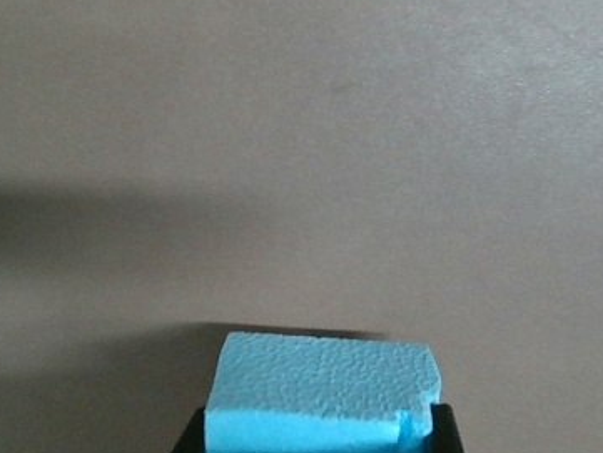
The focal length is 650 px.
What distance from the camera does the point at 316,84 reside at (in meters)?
0.206

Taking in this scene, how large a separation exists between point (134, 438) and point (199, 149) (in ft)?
0.318

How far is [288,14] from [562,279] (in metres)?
0.129

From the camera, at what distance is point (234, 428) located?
0.141 m

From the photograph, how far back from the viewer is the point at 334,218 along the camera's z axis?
0.211 meters

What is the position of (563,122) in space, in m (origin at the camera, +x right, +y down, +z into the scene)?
(0.089, -0.035, 0.210)

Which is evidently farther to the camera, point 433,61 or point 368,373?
point 433,61

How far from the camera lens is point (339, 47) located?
0.673ft

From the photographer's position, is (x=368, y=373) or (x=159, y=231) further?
(x=159, y=231)

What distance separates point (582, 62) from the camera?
0.208 meters

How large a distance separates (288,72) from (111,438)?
0.132 m

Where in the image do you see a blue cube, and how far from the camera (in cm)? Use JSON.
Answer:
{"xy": [313, 438], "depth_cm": 13.9}

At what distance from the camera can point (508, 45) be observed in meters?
0.207

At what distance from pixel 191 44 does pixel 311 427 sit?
12.5cm

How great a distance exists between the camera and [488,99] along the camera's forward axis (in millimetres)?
209

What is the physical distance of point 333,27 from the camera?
0.671ft

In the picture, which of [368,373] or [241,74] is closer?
[368,373]

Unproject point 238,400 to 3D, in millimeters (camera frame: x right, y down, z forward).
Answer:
(-13, 38, 144)
